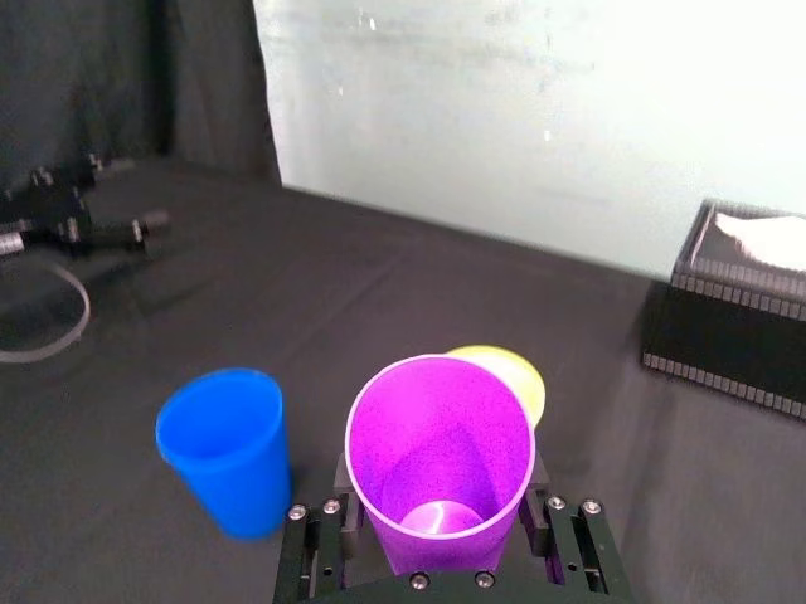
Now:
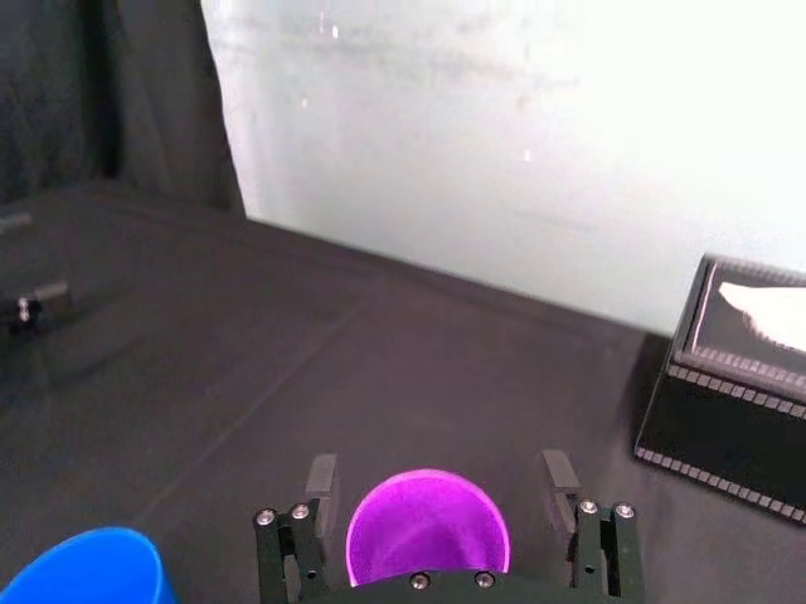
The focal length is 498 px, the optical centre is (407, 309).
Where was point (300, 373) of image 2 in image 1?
[353, 305]
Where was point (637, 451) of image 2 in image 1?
[645, 360]
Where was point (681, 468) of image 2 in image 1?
[685, 372]
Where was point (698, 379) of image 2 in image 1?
[696, 287]
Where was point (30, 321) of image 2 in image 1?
[141, 244]
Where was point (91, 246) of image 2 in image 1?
[156, 209]
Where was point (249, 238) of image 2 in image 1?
[297, 204]
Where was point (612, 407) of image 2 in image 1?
[624, 332]
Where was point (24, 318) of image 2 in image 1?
[138, 240]
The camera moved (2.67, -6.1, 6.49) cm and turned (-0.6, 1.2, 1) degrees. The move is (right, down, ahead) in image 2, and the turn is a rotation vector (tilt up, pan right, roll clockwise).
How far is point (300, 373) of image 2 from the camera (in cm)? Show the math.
Same point in image 1: (353, 305)
Lens distortion: small
Corrected for the turn = (353, 305) rotated by (0.6, -1.2, -1) degrees = (342, 301)
Shift in y = 301 - 373 = -72 px
Pixels from centre = 301 - 309 = -8 px
Depth = (focal length * move down - pixels from centre * move ahead) / shift = (498 * (-6.1) - (-8) * 6.49) / (-72) = (-3037.8 - (-51.92)) / (-72) = -2985.88 / (-72) = 41.5 cm
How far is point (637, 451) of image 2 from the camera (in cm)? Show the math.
Same point in image 1: (645, 360)
Lens distortion: small
Corrected for the turn = (645, 360) rotated by (0.6, -1.2, -1) degrees = (633, 350)
Shift in y = 350 - 451 = -101 px
Pixels from centre = 350 - 309 = 41 px
Depth = (focal length * move down - pixels from centre * move ahead) / shift = (498 * (-6.1) - 41 * 6.49) / (-101) = (-3037.8 - 266.09) / (-101) = -3303.89 / (-101) = 32.7 cm
